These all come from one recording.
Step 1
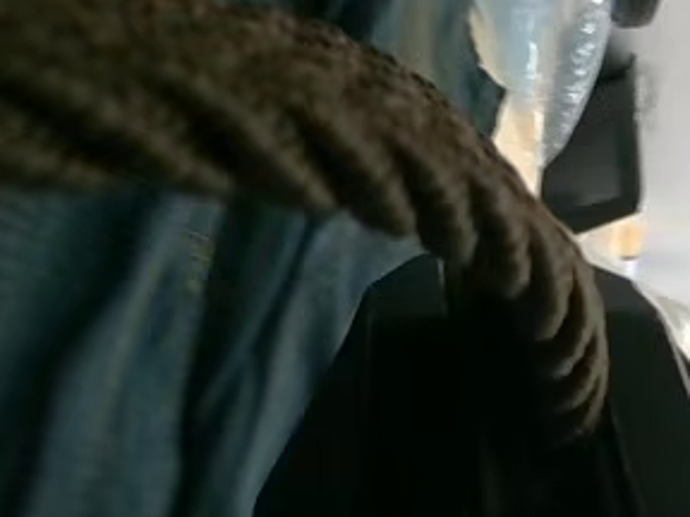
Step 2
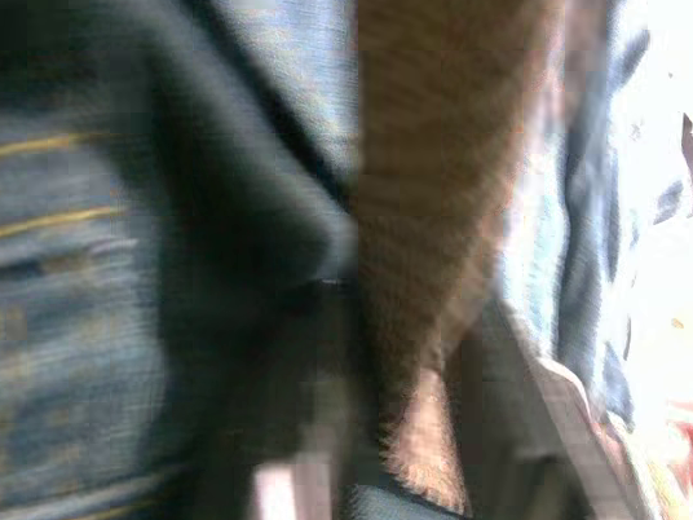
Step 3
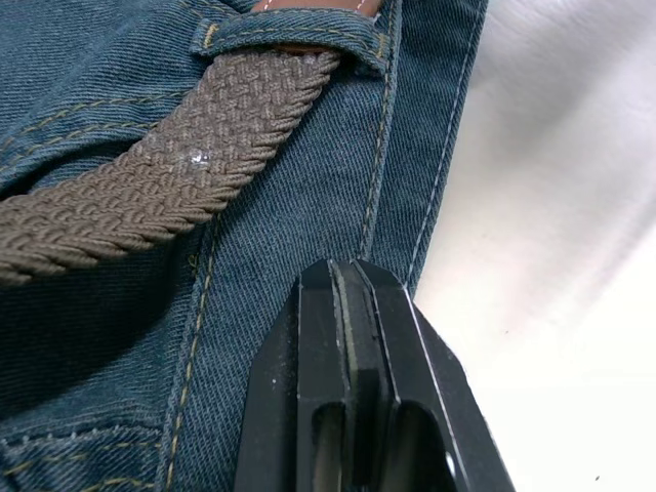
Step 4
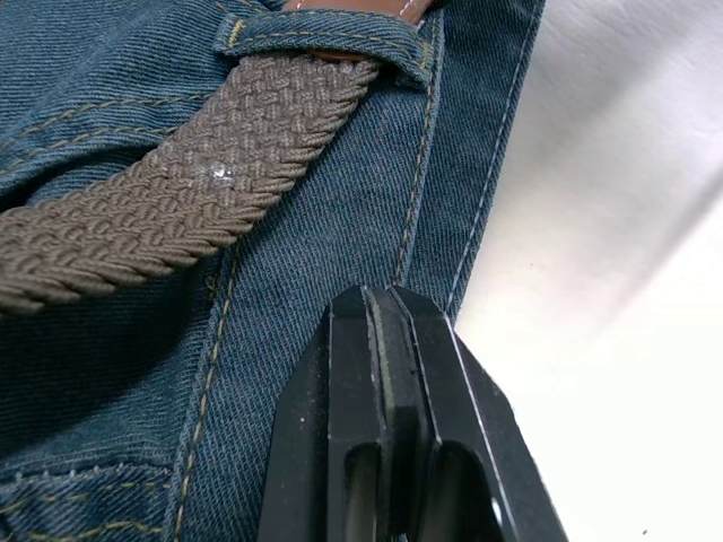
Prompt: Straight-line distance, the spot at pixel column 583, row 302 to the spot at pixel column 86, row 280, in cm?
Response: Around 11.4 centimeters.

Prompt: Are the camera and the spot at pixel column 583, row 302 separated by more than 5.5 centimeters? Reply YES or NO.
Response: YES

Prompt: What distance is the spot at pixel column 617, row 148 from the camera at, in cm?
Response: 13.4 centimeters from the camera.

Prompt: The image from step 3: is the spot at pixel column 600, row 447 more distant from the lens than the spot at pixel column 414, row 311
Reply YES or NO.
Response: YES

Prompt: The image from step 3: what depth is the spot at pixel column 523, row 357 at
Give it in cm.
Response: Approximately 11.2 centimeters.

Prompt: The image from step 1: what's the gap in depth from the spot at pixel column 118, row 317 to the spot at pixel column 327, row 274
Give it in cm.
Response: That's about 7.2 centimeters.

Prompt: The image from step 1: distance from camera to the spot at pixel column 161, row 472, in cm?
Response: Maybe 24.0 centimeters.

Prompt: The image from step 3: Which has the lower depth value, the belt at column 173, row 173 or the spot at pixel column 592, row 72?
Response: Should be the belt at column 173, row 173.

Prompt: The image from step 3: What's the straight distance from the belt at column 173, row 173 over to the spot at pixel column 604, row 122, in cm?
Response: Approximately 14.2 centimeters.

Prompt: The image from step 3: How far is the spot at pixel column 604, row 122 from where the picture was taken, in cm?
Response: Somewhere near 13.9 centimeters.

